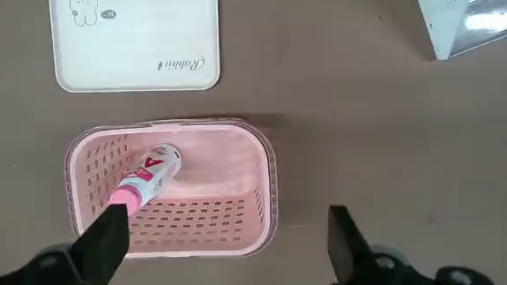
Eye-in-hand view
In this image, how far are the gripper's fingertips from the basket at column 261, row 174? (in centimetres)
35.6 centimetres.

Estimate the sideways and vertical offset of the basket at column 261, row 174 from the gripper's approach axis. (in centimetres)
Right 2.2 centimetres, then down 10.4 centimetres.

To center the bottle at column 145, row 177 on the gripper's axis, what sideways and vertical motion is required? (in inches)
Left 5.8 inches, then down 4.2 inches.

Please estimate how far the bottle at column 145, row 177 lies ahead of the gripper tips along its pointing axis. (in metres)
0.326 metres.

